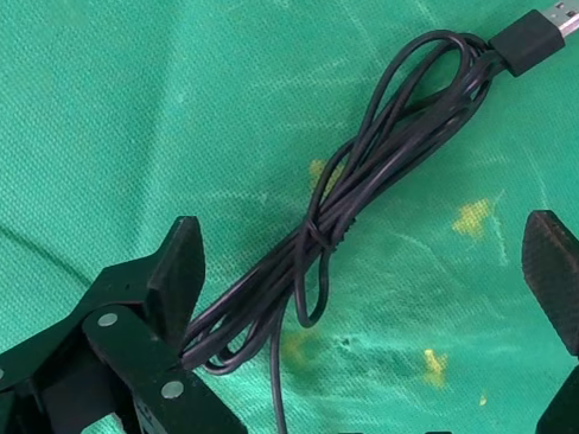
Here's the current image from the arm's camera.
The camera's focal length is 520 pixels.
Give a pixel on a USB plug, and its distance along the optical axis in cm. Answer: [548, 27], 15.6 cm
